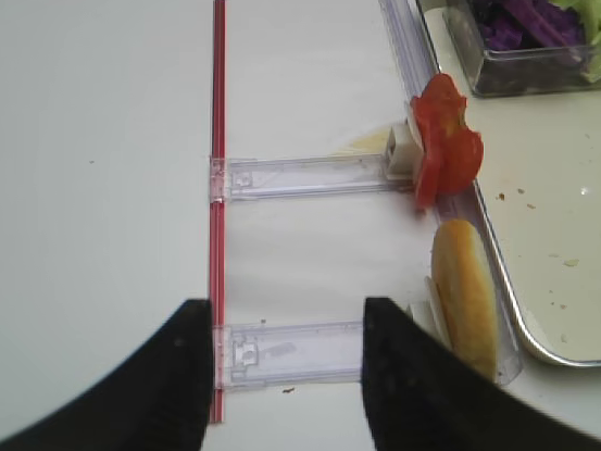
Which is the far one, the point at (22,399) or the point at (62,122)?
A: the point at (62,122)
B: the point at (22,399)
Answer:
A
I'd like the distance from the camera to the point at (133,257).
A: 17.0 cm
B: 37.2 cm
Answer:
B
What depth does the camera see the point at (177,383) at?
A: 8.8 cm
B: 2.6 cm
C: 4.8 cm
Answer:
A
From the camera, how far is the point at (478,36)?
A: 124.8 cm
B: 73.5 cm
C: 43.3 cm
D: 212.0 cm
Answer:
C
Tell me the distance from the viewpoint to the point at (117,397).
A: 15.3 cm
B: 7.7 cm
Answer:
B
How far away does the point at (411,271) sit from the point where this was shot?
A: 8.8 cm
B: 36.5 cm
C: 18.0 cm
Answer:
B
